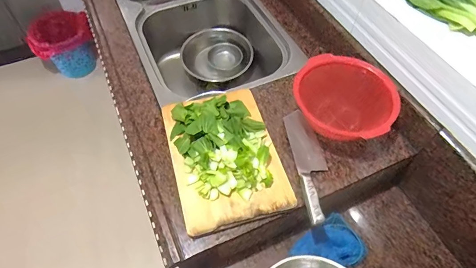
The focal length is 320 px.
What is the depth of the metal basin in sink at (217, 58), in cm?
104.6
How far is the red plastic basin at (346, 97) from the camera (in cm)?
70.9
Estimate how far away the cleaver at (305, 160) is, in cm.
66.8
